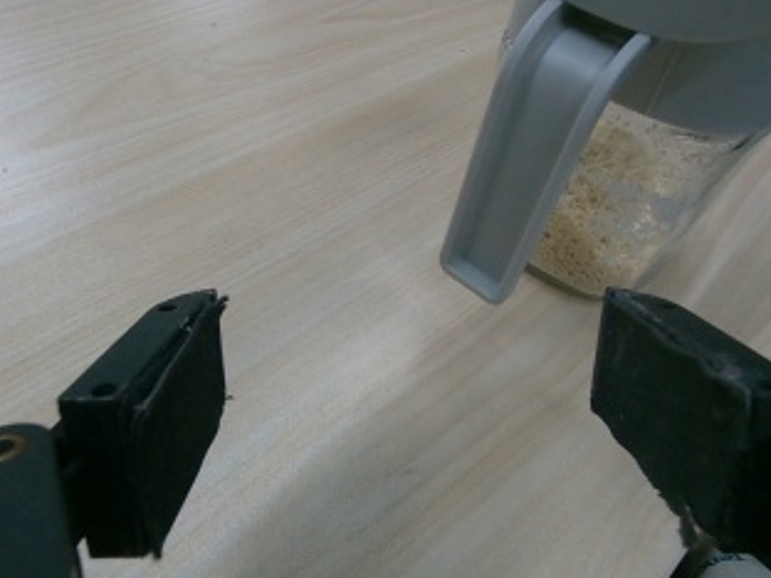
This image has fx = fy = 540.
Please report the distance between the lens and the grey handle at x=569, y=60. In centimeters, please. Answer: approx. 11.0 centimeters
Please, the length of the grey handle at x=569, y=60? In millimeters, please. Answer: approx. 69 millimeters
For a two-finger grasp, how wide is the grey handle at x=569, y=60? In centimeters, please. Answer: approx. 2.2 centimeters
